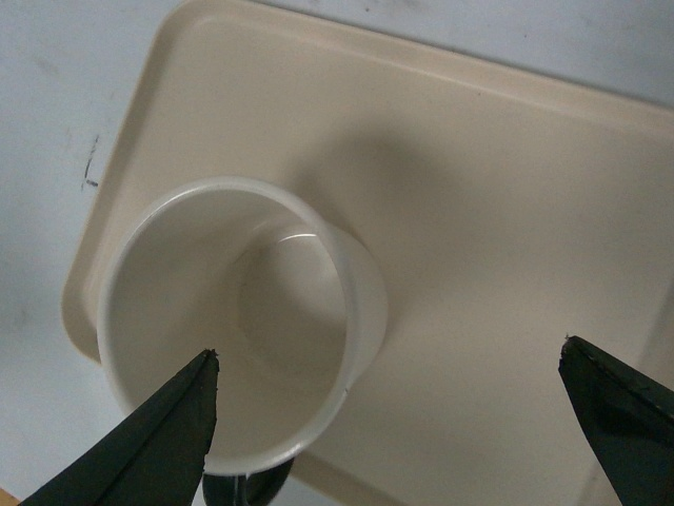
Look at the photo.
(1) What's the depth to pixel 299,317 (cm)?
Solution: 21.4
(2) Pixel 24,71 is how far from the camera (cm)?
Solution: 27.2
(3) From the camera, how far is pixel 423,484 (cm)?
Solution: 19.4
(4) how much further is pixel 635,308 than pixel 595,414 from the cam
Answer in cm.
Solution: 9.0
